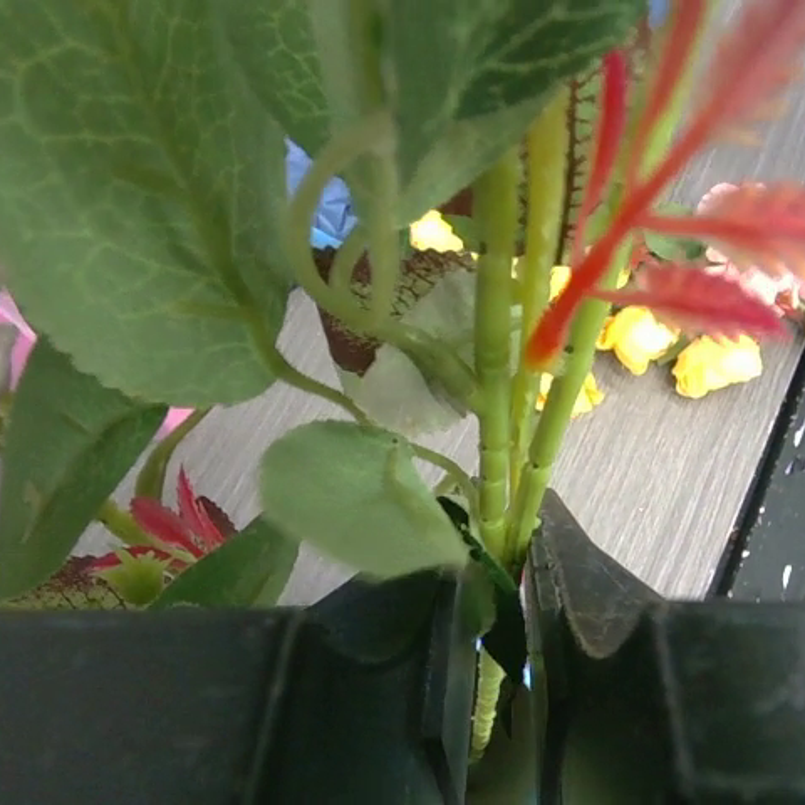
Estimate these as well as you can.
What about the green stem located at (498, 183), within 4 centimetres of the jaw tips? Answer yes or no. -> No
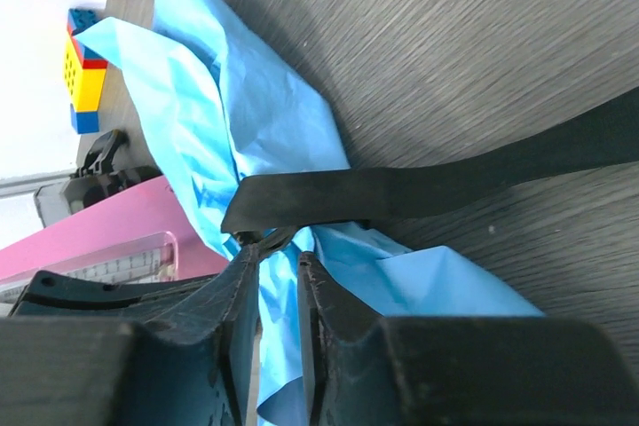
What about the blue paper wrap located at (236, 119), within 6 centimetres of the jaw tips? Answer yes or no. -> No
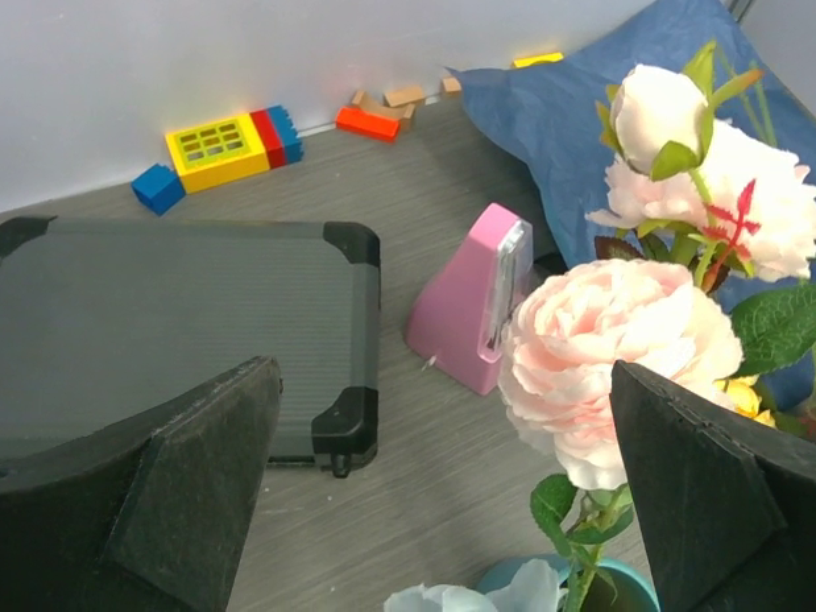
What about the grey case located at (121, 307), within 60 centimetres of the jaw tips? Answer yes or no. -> Yes
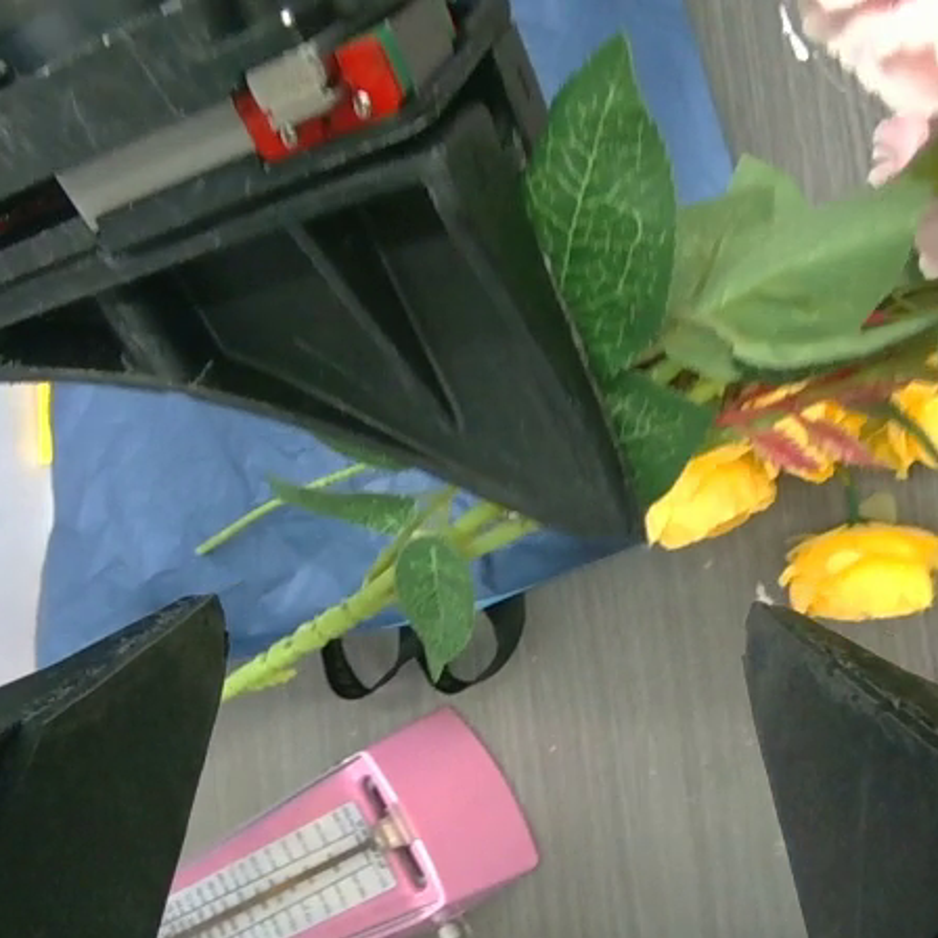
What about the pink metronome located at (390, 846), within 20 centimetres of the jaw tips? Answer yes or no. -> No
